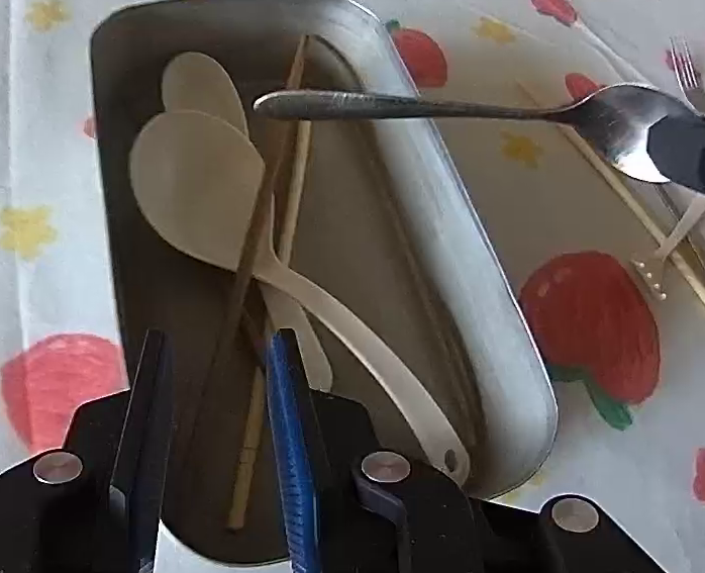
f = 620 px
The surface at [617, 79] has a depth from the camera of 36.1 cm.
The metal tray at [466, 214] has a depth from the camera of 21.2 cm.
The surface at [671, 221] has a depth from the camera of 31.3 cm.
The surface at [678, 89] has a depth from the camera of 37.7 cm.
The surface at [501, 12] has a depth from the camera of 36.4 cm.
